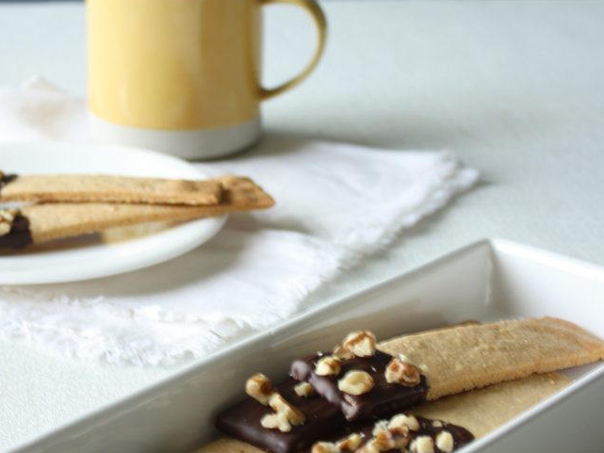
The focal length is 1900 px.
the white base of mug at (179, 137) span ... 7.7 cm
depth reading for the white base of mug at (179, 137) ... 89.5 cm
foreground pick, the yellow ceramic mug at (181, 52) vs the shortbread finger biscuit at (80, 218) ... The shortbread finger biscuit
